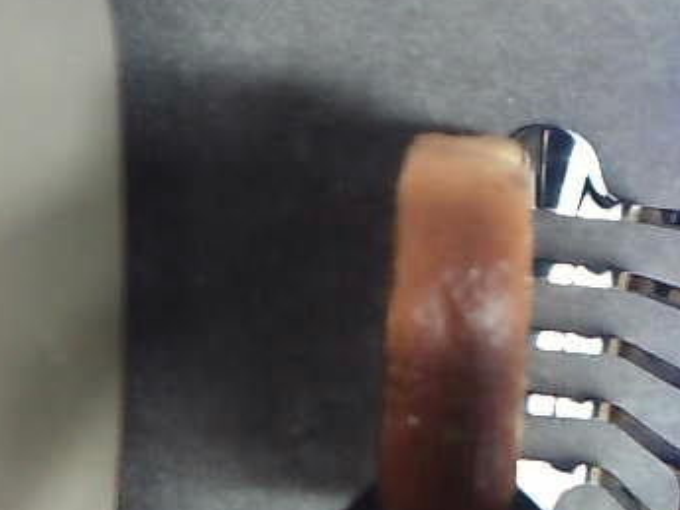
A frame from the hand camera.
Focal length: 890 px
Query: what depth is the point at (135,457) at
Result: 26.5 cm
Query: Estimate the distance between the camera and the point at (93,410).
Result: 22.3 cm
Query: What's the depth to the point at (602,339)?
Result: 24.7 cm
